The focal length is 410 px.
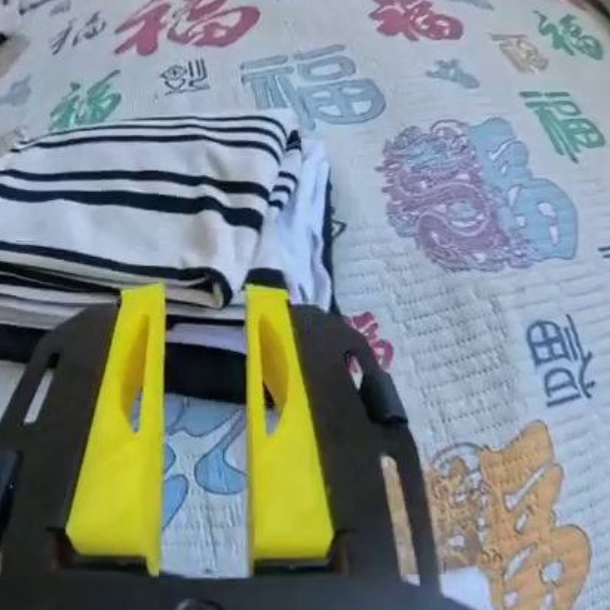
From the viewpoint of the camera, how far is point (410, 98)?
0.433 meters

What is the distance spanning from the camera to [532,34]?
18.82 inches

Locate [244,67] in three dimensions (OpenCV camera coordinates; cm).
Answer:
(-6.5, -29.6, 46.8)

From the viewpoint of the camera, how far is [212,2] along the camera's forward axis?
538mm

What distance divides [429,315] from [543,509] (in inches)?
7.31

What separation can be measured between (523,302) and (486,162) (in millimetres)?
148

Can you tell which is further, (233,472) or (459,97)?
(459,97)

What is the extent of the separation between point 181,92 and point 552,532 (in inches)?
23.18

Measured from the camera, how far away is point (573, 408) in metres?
0.313

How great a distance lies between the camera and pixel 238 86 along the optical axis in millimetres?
455

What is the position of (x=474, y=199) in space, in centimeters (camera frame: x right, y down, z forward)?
(16.4, -9.8, 38.2)

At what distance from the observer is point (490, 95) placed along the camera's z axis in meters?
0.432

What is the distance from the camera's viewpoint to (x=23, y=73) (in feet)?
1.714

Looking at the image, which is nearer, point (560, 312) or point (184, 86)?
point (560, 312)

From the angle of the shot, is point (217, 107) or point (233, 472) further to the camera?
point (217, 107)

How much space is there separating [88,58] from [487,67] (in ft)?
1.851

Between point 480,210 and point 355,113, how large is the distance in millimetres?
166

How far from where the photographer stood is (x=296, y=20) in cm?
50.2

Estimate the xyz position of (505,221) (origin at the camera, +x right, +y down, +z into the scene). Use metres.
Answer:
(0.191, -0.076, 0.372)

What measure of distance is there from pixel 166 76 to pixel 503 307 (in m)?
0.472

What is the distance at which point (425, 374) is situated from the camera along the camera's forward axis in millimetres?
329
